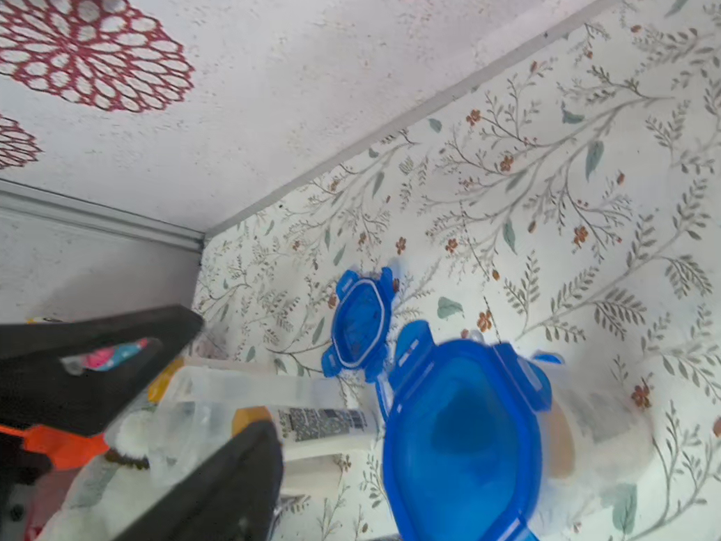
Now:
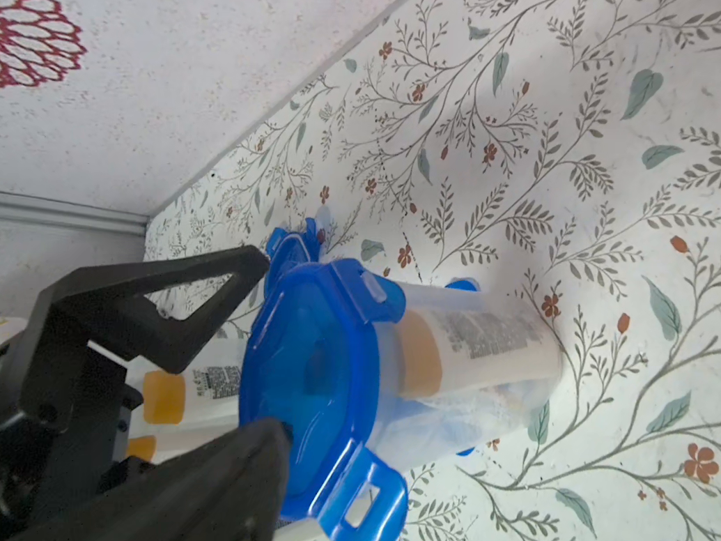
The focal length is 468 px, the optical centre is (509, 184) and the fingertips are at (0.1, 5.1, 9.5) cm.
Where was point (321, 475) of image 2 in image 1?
out of view
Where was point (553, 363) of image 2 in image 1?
[643, 453]
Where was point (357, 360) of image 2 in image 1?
[523, 445]
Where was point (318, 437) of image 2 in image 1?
[471, 509]
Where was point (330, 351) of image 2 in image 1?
[485, 428]
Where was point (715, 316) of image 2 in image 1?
out of view
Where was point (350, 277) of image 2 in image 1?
[510, 363]
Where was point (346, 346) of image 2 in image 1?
[511, 429]
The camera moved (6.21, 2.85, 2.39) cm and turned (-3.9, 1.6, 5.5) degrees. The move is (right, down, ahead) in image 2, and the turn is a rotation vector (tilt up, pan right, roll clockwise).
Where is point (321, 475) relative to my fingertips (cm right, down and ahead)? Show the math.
In image 1: out of view, so can't triangulate
Estimated depth ≈ 15.6 cm
Right of the camera ≈ -6.3 cm
Down from the camera ≈ 9.1 cm
From the fingertips = (right, down, depth) - fingertips = (-6.3, 9.1, 15.6) - (0.1, 5.1, 9.5) = (-6.4, 4.0, 6.1) cm
Would closing now pinch that exact spot? no
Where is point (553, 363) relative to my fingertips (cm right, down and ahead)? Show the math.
In image 1: (643, 453)
Lens distortion: small
With the camera's turn undone = (643, 453) rotated by (3.9, -1.6, -5.5) degrees = (647, 398)
Disparity in x = 647 - 553 = 94 px
Pixels from centre = 647 - 509 = 138 px
Depth = (focal length × move right - pixels from centre × move ahead) / disparity = (468 × 6.21 - 138 × 2.39) / 94 = (2906.28 - 329.82) / 94 = 2576.46 / 94 = 27.4 cm
Right of the camera ≈ 2.6 cm
Down from the camera ≈ 9.8 cm
From the fingertips = (right, down, depth) - fingertips = (2.6, 9.8, 27.4) - (0.1, 5.1, 9.5) = (2.5, 4.7, 17.9) cm
Would closing now pinch that exact spot? no
